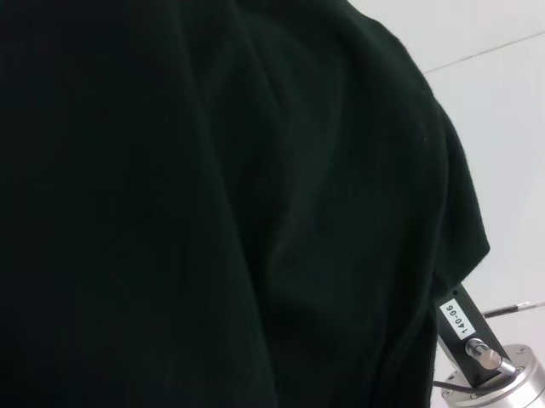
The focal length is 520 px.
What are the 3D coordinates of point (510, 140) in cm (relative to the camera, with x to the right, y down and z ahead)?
(35.7, -9.8, 76.6)

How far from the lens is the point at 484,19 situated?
0.77 metres

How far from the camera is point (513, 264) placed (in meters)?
0.76

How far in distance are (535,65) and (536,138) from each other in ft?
0.35

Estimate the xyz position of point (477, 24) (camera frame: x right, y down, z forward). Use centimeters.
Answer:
(30.9, -26.9, 76.8)

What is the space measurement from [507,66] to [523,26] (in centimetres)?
6.0

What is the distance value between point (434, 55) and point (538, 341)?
1.468 ft

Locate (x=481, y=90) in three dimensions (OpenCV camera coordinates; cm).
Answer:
(31.8, -17.3, 77.5)

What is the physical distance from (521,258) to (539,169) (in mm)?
132

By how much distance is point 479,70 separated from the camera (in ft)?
2.54

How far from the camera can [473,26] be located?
30.27 inches

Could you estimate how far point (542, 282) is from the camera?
755 mm

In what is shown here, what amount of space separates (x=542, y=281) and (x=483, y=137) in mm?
226

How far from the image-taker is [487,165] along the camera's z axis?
77.4 cm

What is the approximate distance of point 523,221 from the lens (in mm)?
761

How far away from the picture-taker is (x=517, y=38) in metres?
0.76

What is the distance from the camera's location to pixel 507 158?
0.77 m
